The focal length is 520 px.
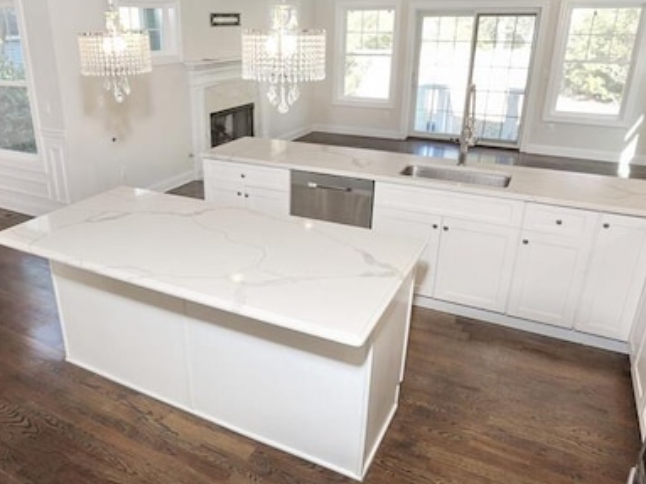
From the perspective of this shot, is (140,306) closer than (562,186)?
Yes

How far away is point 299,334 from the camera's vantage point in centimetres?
208

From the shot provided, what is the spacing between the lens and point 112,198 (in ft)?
9.19

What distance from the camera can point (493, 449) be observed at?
8.02 ft

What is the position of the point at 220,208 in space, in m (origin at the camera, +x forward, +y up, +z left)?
(2.68, 0.18, 0.55)

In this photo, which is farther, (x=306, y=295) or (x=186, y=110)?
(x=186, y=110)

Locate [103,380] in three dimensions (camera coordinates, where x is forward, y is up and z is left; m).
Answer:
(2.68, -0.75, 1.19)

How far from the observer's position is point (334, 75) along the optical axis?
8456mm

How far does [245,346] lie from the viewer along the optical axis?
221cm

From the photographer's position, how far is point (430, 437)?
248 centimetres

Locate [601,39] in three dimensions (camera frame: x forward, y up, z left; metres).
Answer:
(6.94, 2.56, -3.45)

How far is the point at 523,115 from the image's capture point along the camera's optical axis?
7.57 metres

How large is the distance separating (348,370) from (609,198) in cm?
190

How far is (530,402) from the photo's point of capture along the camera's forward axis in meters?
2.77

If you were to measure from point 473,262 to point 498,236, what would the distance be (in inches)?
9.0

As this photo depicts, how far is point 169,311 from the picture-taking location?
2334 millimetres

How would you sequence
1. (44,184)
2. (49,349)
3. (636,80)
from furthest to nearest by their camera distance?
(636,80) > (44,184) > (49,349)

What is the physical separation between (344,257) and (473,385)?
120cm

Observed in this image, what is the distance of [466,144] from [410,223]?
0.69 m

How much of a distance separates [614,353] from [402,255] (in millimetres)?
1756

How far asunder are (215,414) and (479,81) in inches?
264

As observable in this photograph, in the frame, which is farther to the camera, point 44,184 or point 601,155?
point 601,155

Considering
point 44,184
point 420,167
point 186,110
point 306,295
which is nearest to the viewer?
point 306,295
